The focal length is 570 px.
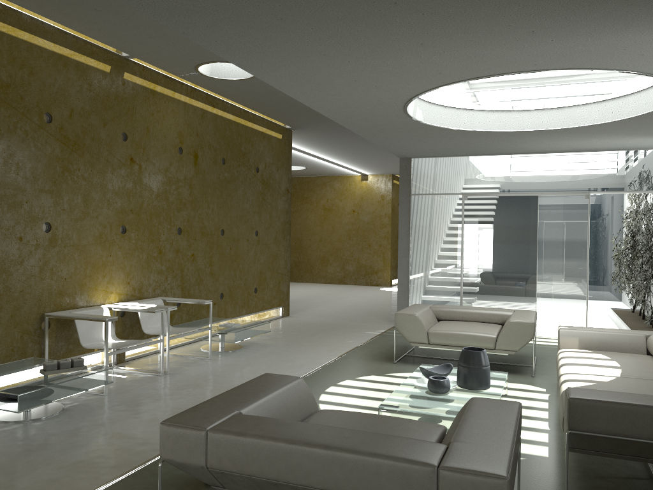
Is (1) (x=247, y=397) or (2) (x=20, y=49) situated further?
(2) (x=20, y=49)

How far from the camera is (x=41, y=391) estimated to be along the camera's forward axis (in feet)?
13.1

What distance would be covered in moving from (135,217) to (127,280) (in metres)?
0.70

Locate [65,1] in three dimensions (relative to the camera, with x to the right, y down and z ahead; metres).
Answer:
(-2.15, -2.00, 4.65)

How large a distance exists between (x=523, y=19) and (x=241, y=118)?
564 centimetres

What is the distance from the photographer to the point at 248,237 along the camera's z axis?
28.4 feet

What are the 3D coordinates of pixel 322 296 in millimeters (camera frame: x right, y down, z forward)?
(-84, 1231, 13561)

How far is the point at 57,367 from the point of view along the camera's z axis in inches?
177

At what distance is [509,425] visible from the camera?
8.21 feet

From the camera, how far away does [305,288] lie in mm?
15733

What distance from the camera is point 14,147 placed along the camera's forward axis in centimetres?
485

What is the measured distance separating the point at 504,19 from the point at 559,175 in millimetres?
5440

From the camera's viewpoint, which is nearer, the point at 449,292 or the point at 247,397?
the point at 247,397

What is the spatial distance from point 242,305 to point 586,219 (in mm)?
5168

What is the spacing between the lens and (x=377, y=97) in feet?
17.2

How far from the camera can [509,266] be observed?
27.8 ft

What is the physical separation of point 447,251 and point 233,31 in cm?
597

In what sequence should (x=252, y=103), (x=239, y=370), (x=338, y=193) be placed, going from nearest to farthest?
(x=239, y=370)
(x=252, y=103)
(x=338, y=193)

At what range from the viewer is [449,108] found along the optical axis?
257 inches

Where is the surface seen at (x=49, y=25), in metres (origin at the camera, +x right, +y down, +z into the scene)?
(-2.52, -2.00, 5.15)

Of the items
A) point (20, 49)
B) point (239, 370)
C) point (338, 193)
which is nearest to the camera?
point (20, 49)

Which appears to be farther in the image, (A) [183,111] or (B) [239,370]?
(A) [183,111]

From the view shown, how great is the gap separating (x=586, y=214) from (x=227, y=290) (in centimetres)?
525
